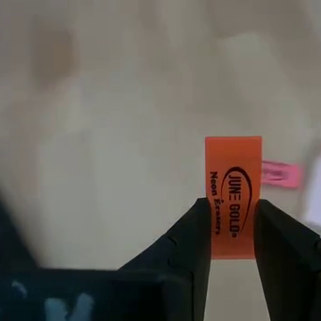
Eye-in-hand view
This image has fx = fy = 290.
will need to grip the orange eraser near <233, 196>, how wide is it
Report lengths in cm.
1.8 cm.
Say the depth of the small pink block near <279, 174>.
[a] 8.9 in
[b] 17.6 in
a
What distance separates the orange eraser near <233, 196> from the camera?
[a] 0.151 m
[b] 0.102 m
b
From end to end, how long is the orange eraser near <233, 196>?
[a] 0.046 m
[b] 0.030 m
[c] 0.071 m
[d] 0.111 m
a
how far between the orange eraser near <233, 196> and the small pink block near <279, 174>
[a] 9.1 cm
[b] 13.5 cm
b
